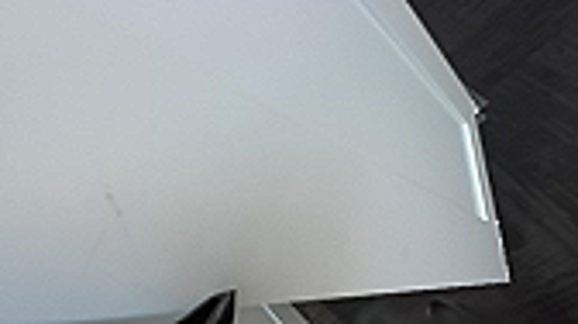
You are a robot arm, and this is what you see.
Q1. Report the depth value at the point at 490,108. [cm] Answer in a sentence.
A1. From the lens, the point at 490,108 is about 71.4 cm away.

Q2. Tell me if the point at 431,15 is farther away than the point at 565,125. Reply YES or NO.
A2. YES.

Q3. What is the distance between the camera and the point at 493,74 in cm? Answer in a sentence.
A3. The point at 493,74 is at a depth of 72.2 cm.

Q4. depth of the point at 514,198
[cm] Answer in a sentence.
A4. The distance between the camera and the point at 514,198 comes out to 64.3 cm.

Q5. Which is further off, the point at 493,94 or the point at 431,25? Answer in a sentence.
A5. Out of the point at 493,94 and the point at 431,25, the one further from the camera is the point at 431,25.

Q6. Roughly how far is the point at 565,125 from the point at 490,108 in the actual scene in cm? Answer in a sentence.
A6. distance from the point at 565,125 to the point at 490,108 is roughly 14.4 cm

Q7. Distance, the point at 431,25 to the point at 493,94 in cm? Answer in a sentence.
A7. The segment joining the point at 431,25 and the point at 493,94 has a length of 28.8 cm.

